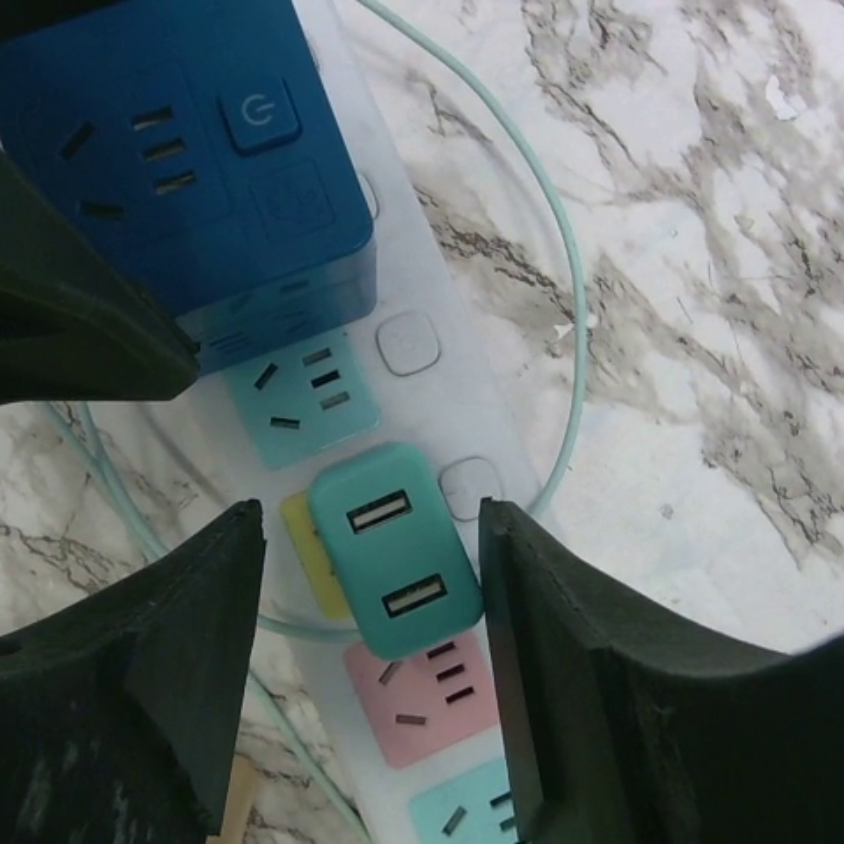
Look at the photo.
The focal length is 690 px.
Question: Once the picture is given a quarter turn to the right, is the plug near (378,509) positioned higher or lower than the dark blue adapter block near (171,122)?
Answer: lower

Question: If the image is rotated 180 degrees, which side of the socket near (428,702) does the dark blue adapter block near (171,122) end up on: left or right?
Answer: right

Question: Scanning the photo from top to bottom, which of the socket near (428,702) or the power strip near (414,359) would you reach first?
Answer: the power strip

